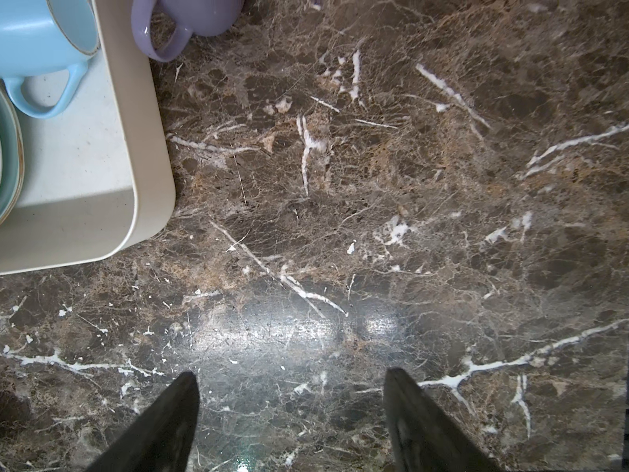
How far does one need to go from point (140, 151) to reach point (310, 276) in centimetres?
18.8

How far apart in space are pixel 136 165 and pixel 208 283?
0.445ft

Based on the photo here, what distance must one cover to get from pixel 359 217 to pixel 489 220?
12.0cm

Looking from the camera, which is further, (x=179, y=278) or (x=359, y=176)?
(x=179, y=278)

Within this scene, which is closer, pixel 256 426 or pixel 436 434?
pixel 436 434

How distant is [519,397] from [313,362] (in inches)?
8.46

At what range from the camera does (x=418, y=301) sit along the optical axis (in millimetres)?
280

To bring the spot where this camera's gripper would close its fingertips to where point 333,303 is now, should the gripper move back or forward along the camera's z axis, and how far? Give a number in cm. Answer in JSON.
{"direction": "forward", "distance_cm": 18.9}

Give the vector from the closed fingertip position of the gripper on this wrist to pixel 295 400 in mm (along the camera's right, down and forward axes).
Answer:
(-14, 127, 209)

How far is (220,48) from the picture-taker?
0.245 meters

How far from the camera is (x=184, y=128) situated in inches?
10.14

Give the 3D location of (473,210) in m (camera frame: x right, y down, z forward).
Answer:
(0.149, -0.023, 0.264)

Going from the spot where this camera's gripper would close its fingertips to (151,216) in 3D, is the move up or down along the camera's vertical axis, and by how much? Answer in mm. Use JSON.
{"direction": "up", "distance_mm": 66}

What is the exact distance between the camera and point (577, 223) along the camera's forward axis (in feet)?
0.865

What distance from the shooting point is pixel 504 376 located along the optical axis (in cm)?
29.1

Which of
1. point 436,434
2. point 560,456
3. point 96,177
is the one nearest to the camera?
point 436,434

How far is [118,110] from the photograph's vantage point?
18.1cm

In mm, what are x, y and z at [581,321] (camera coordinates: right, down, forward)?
(256, 78, 279)

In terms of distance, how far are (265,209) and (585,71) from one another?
29.9cm

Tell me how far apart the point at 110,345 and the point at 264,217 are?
0.798ft

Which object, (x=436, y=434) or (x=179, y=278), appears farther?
(x=179, y=278)

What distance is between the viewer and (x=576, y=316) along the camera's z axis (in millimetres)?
278

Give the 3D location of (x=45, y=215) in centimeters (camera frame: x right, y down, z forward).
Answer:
(-30.4, -2.1, 27.3)

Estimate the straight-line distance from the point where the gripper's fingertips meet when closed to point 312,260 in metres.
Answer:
0.184

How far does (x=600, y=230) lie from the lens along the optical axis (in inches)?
10.40

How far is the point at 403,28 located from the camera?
0.788 feet

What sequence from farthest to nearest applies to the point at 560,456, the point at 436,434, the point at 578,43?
the point at 560,456 → the point at 578,43 → the point at 436,434
